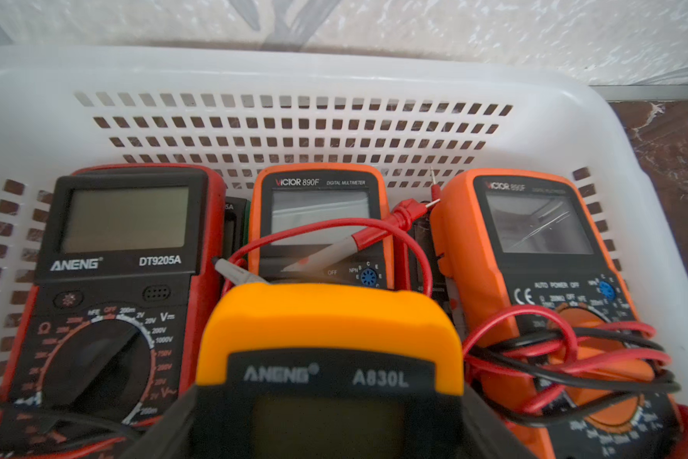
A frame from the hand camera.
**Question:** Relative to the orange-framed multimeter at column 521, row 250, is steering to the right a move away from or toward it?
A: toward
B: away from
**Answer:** A

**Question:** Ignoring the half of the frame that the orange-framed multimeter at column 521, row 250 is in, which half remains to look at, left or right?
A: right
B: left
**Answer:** B

